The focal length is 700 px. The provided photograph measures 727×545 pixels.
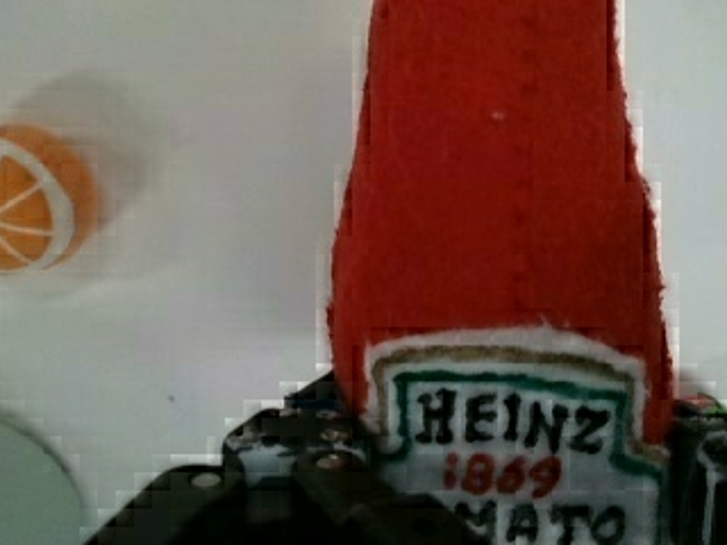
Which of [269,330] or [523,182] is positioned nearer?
[523,182]

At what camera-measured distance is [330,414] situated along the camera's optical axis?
0.129 metres

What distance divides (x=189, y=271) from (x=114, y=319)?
1.25 inches

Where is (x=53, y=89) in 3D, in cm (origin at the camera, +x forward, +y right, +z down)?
(22.7, -10.2, -6.0)

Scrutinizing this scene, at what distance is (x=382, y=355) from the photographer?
0.124 meters

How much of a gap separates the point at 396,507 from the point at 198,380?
168 millimetres

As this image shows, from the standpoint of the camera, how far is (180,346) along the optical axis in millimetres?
244

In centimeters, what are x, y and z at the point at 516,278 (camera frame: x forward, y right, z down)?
(12.4, 2.7, 0.1)

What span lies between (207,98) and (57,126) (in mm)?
51

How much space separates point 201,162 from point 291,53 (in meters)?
0.047

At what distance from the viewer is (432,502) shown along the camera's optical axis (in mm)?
91

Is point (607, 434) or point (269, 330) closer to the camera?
point (607, 434)

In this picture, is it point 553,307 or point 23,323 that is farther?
point 23,323

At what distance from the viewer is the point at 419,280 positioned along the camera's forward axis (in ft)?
0.408

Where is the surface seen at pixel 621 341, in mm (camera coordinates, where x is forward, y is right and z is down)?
(124, 45, 12)

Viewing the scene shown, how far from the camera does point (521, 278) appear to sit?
124 mm

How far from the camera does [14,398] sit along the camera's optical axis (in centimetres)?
25.0

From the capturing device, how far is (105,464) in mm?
253

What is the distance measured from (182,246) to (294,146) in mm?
52

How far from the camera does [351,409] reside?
0.129m

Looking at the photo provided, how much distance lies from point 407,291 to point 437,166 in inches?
0.93
